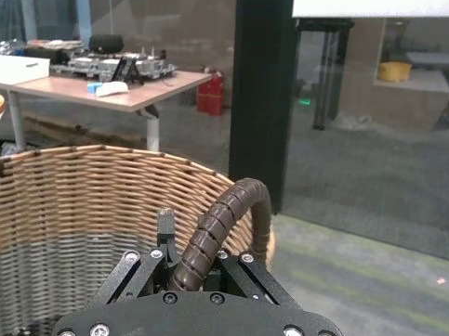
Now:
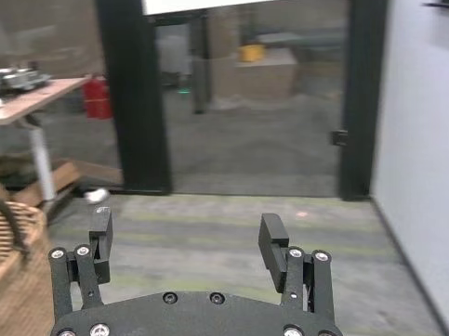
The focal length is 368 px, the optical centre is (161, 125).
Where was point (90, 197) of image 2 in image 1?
hidden
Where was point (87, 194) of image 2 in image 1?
hidden
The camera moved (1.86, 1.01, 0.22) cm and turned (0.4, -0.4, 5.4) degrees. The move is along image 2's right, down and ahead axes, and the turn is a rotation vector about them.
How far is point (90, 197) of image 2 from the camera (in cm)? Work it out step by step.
In image 1: hidden, so can't triangulate
Depth ≈ 214.3 cm
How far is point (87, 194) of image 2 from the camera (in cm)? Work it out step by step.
In image 1: hidden, so can't triangulate
Depth ≈ 216.4 cm
